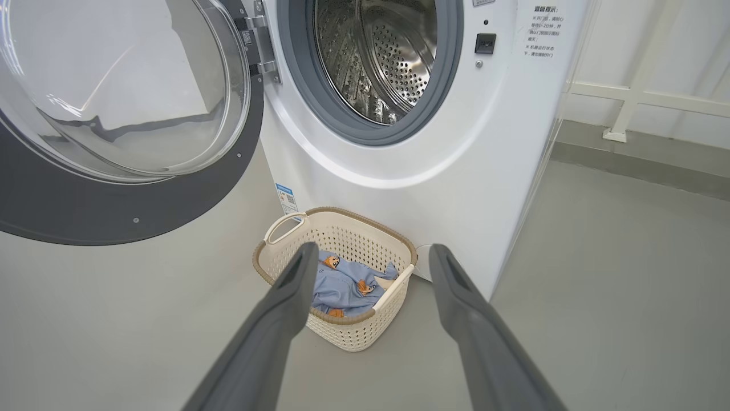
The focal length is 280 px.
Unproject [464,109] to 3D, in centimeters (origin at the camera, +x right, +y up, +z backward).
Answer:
(13.3, 12.4, -37.7)

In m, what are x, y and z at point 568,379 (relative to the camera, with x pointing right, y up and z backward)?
(0.324, -0.279, -0.437)

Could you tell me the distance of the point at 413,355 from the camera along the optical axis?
487mm

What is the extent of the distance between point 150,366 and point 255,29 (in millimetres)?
620

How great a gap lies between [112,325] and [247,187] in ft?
1.726

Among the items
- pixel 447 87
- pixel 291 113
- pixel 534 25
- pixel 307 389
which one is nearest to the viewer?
pixel 534 25

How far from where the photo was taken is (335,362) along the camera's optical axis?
1.598ft

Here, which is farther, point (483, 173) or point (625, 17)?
point (625, 17)

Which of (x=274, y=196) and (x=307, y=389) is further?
(x=274, y=196)

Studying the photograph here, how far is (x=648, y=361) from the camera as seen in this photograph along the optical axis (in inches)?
17.53

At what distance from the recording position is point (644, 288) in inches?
21.94

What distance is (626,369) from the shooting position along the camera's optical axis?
0.439m

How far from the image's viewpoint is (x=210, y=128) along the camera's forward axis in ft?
1.552

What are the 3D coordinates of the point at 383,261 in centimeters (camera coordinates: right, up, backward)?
(4.1, -12.1, -59.6)

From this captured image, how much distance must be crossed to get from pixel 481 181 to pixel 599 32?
2.815ft

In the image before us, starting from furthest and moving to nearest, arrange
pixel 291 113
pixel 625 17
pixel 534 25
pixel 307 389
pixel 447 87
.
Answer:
pixel 625 17 > pixel 291 113 > pixel 307 389 > pixel 447 87 > pixel 534 25

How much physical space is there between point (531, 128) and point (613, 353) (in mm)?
430

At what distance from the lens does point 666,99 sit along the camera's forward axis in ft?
2.682

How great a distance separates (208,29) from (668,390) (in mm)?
900

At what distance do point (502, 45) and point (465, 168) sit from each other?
0.516ft

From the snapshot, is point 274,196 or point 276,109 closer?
point 276,109

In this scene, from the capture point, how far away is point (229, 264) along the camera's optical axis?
2.290ft

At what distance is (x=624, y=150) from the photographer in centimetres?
89.1
